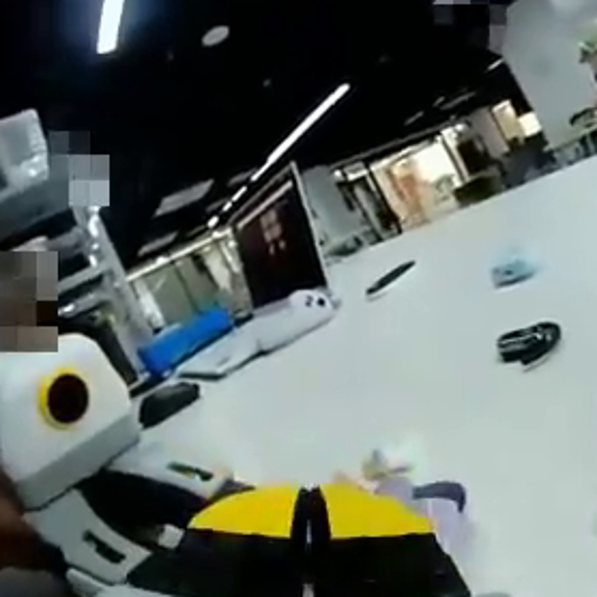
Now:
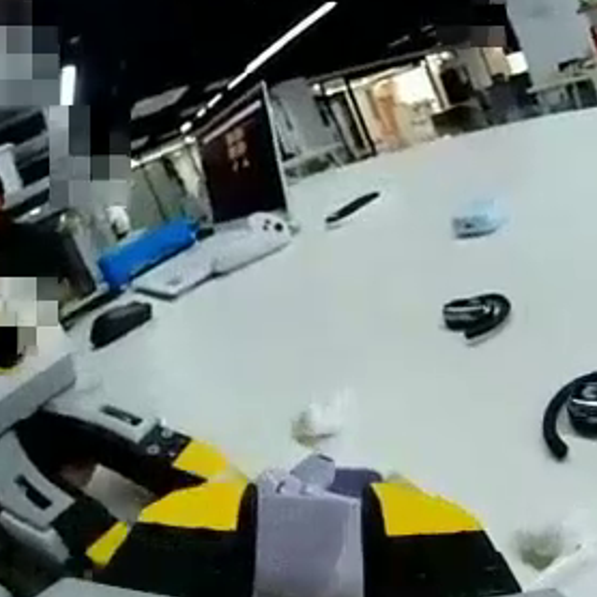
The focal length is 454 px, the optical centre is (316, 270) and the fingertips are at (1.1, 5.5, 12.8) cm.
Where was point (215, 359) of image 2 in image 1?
[273, 423]
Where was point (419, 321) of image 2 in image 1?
[475, 359]
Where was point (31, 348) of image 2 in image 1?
[92, 403]
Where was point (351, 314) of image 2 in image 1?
[405, 366]
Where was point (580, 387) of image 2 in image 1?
out of view
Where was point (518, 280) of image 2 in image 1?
[563, 309]
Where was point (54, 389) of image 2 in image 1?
[117, 448]
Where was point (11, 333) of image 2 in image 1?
[75, 383]
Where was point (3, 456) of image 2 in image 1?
[67, 513]
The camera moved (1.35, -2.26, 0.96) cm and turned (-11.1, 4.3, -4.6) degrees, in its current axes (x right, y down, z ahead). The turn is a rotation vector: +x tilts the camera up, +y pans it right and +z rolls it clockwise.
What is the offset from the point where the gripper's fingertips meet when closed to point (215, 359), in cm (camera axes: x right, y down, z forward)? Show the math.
Match in image 1: (273, 423)
Lens distortion: too large to triangulate
Depth by eye ≈ 36.1 cm
Right of the camera ≈ -8.2 cm
Down from the camera ≈ 7.3 cm
Offset = (right, down, depth) − fingertips = (-8.2, 7.3, 36.1) − (1.1, 5.5, 12.8) = (-9.3, 1.8, 23.3) cm
Between the fingers? no
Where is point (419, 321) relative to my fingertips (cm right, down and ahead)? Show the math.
Match in image 1: (475, 359)
Lens distortion: too large to triangulate
Depth by eye ≈ 28.9 cm
Right of the camera ≈ 6.8 cm
Down from the camera ≈ 3.3 cm
Offset = (right, down, depth) − fingertips = (6.8, 3.3, 28.9) − (1.1, 5.5, 12.8) = (5.7, -2.2, 16.1) cm
Between the fingers? no
